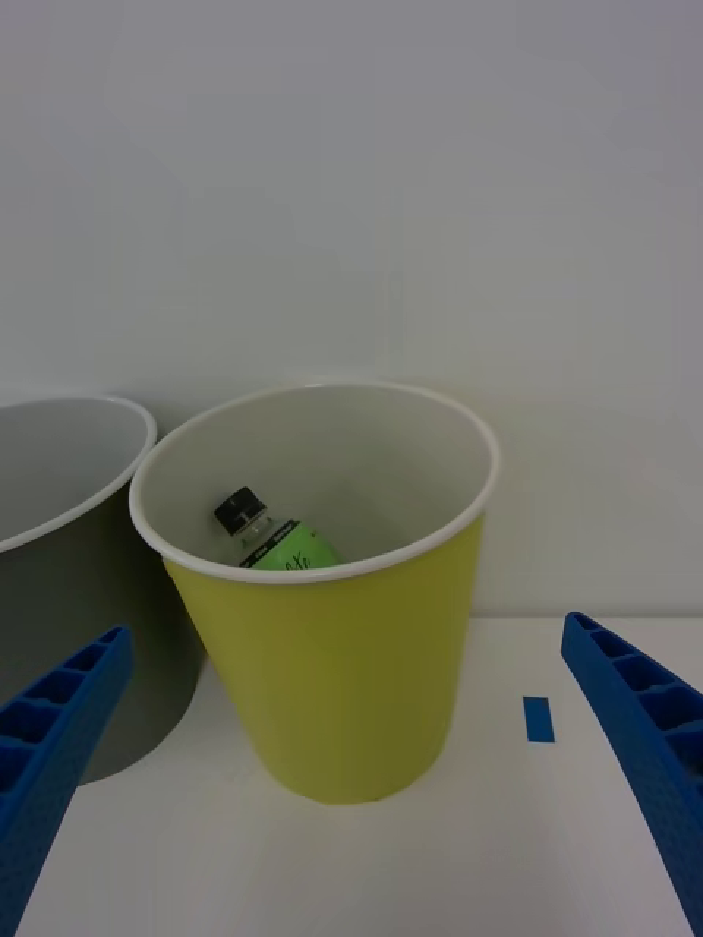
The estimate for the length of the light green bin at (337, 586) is 0.260m.
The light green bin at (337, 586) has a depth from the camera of 0.251m.
